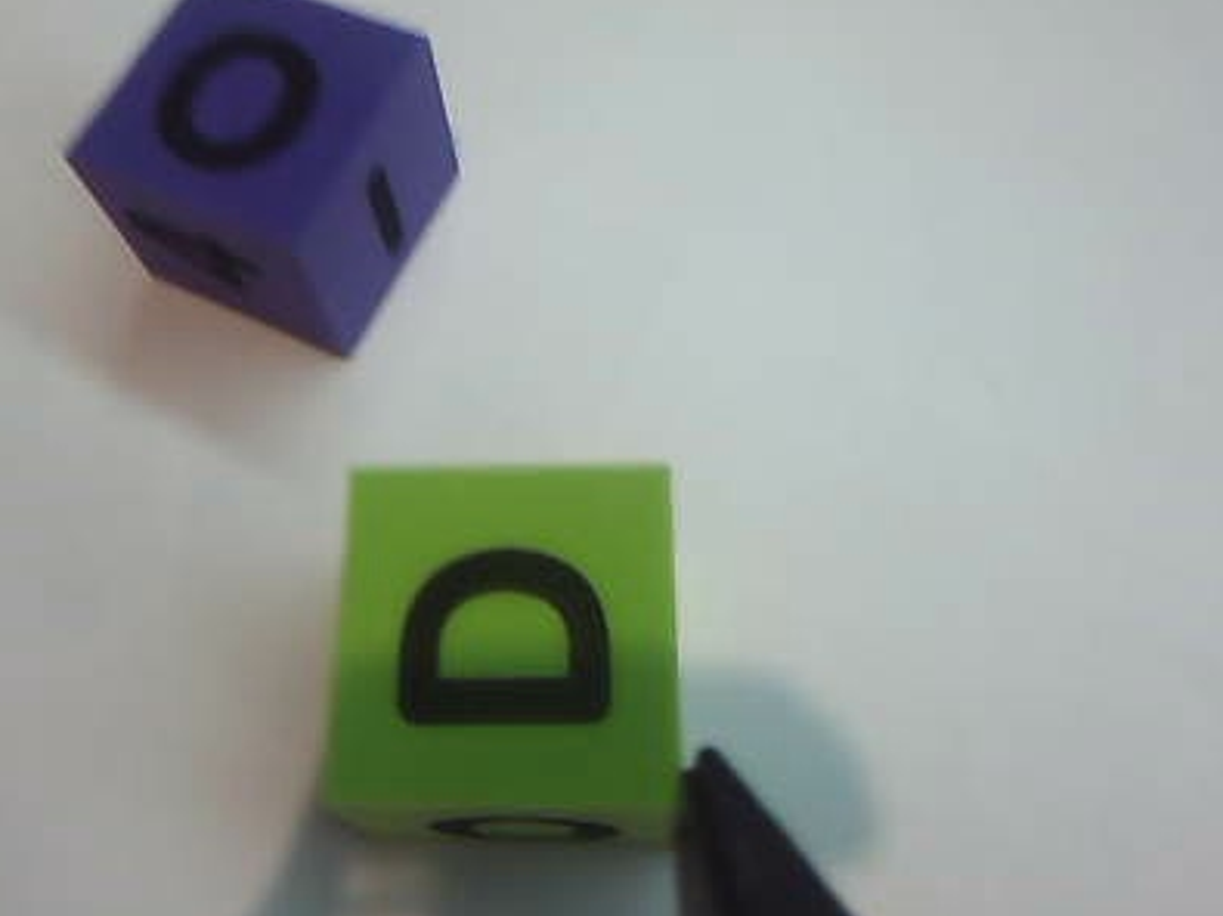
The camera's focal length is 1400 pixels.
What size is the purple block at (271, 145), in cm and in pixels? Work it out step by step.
Actual span ≈ 6.7 cm
Edge pixels: (135, 64), (419, 234)
Apparent span = √((419 − 135)² + (234 − 64)²) = 331 px
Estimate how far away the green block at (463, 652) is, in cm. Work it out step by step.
Actual span ≈ 5.0 cm
Edge pixels: (339, 652), (676, 652)
Apparent span = 676 − 339 = 337 px
Distance = focal length × actual span / apparent span = 1400 × 5.0 / 337 = 20.8 cm
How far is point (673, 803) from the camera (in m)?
0.200
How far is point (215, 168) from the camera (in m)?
0.256
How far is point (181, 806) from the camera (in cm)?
25.2
